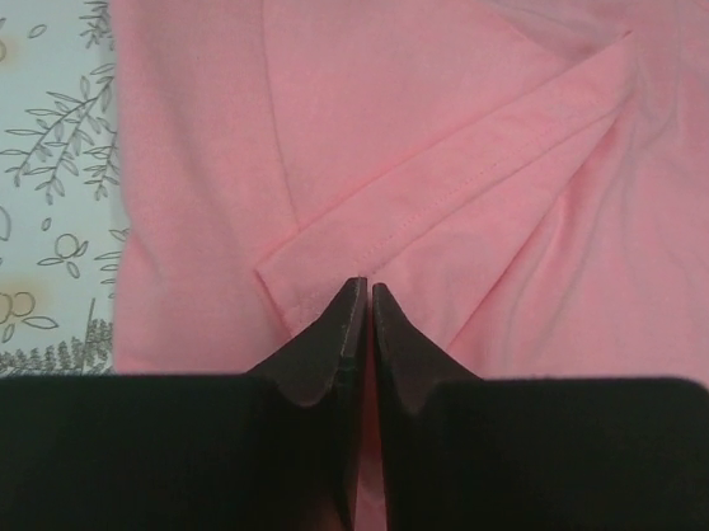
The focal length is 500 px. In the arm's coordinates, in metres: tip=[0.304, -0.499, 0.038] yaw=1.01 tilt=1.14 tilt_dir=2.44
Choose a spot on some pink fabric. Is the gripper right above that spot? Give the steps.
Pink fabric: pixel (529, 136)
Spot straight below the gripper: (355, 295)
Error right in the picture ≈ 0.065 m
Error up in the picture ≈ 0.061 m
Picture right, in the arm's axes = (cos(yaw), sin(yaw)) = (cos(1.01), sin(1.01)) = (0.532, 0.847)
Picture up, in the arm's axes = (-sin(yaw), cos(yaw)) = (-0.847, 0.532)
Move = error right × picture right + error up × picture up = 0.065 × (0.532, 0.847) + 0.061 × (-0.847, 0.532) = (-0.017, 0.088) m
New position = tip + move = (0.304, -0.499) + (-0.017, 0.088) = (0.287, -0.411) m
Distance to move = √((-0.017)² + 0.088²) = 0.090 m
Lined up (within 0.02 m)? 0.090 ≥ 0.02, so no
